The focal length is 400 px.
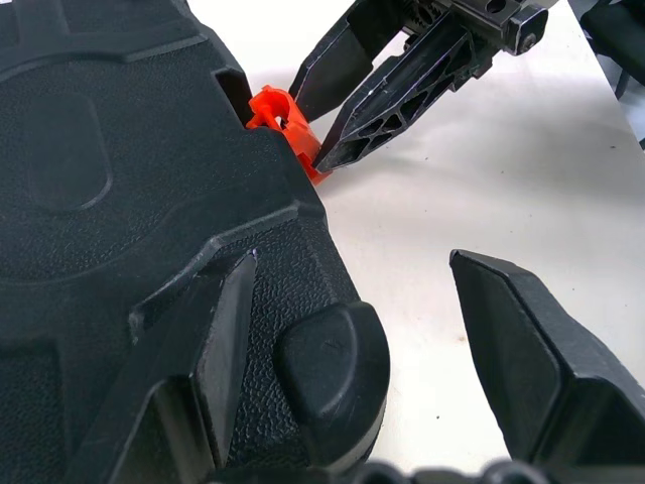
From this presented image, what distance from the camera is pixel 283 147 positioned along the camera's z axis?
0.425ft

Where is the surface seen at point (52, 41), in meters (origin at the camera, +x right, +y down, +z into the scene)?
(-0.108, -0.082, 0.158)

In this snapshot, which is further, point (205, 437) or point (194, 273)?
point (194, 273)

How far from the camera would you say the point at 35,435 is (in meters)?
0.08

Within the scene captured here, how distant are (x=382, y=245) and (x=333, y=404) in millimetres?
99

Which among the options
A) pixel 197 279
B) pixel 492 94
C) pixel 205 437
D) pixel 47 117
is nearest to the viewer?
pixel 205 437

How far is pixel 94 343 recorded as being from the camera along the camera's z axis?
3.44 inches

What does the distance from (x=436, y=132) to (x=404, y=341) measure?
122 mm

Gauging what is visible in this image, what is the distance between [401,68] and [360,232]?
0.07 metres

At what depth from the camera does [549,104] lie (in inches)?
9.17

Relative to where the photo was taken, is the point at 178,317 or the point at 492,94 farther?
the point at 492,94

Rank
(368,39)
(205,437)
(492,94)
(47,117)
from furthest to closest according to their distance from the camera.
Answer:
1. (492,94)
2. (368,39)
3. (47,117)
4. (205,437)

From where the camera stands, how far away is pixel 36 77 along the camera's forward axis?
0.14 m

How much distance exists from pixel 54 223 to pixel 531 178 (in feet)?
0.66

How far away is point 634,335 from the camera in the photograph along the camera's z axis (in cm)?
15.1

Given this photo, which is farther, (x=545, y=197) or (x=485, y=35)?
(x=545, y=197)

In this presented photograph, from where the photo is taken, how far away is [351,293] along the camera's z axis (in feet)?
0.34

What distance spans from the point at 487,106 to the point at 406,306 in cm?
14.2

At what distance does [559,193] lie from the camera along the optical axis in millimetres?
193

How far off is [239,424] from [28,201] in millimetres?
90

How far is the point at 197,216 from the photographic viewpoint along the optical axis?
111mm

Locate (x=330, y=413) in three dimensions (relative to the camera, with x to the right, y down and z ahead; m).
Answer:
(0.002, 0.035, 0.081)

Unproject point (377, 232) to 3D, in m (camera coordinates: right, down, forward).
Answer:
(0.024, -0.005, 0.176)
